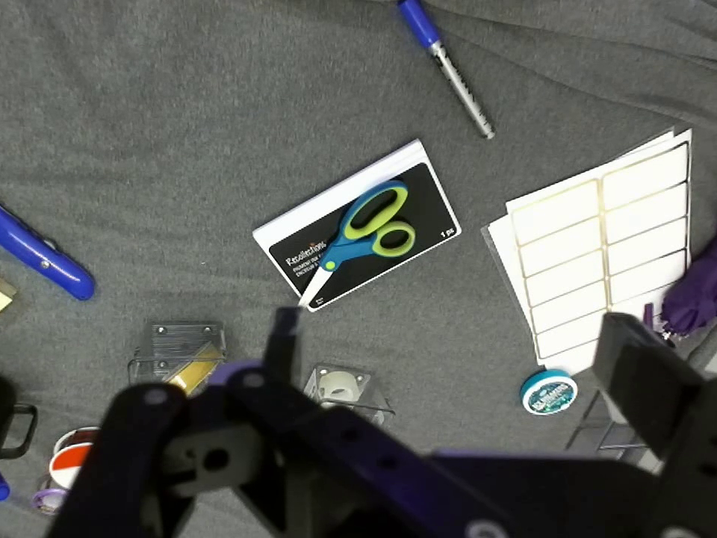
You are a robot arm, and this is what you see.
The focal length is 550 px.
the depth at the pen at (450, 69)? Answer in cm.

51.1 centimeters

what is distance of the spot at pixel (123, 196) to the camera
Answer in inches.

21.5 inches

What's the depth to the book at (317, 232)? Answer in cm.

58.1 centimeters

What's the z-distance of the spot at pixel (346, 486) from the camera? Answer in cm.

8.3 centimeters

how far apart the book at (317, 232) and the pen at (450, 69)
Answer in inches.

8.2 inches

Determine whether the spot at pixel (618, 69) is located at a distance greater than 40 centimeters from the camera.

Yes

